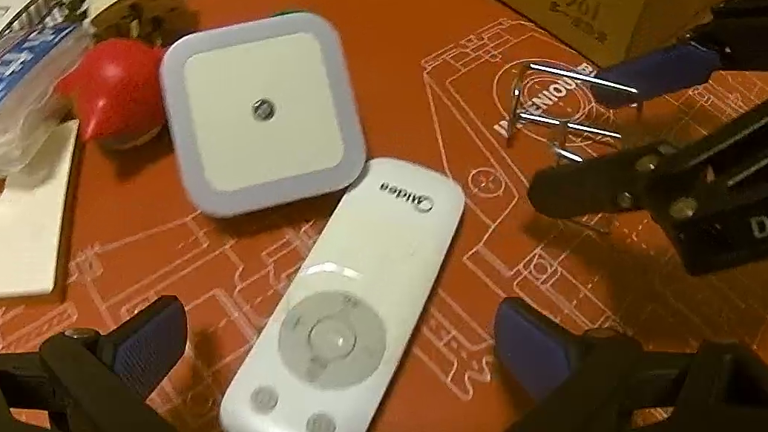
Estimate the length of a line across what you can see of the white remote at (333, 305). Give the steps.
Real size ≈ 4.1 cm
Edge pixels: (290, 284), (407, 343)
Size in the image = √((407 - 290)² + (343 - 284)²) = 131 px
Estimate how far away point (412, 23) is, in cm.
29.3
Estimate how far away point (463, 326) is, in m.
0.181
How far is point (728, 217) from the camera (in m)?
0.102
